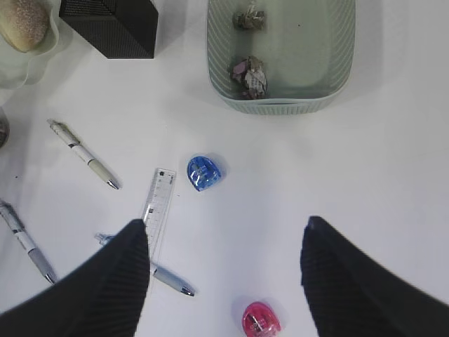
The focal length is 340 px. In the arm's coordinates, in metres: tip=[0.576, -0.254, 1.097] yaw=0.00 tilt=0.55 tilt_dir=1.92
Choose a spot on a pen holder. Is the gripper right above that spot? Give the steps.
Pen holder: pixel (119, 27)
Spot straight below the gripper: (269, 197)
Gap right in the picture: about -0.169 m
Gap up in the picture: about 0.201 m
Picture right, in the arm's axes = (cos(yaw), sin(yaw)) = (cos(0.00), sin(0.00)) = (1.000, 0.000)
Picture up, in the arm's axes = (-sin(yaw), cos(yaw)) = (0.000, 1.000)
Move = gap right * picture right + gap up * picture up = -0.169 * (1.000, 0.000) + 0.201 * (0.000, 1.000) = (-0.169, 0.201) m
Target = tip + move = (0.576, -0.254) + (-0.169, 0.201) = (0.407, -0.053) m
Distance to move = sqrt((-0.169)^2 + 0.201^2) = 0.263 m
Lined up (within 0.02 m)? 0.263 >= 0.02, so no
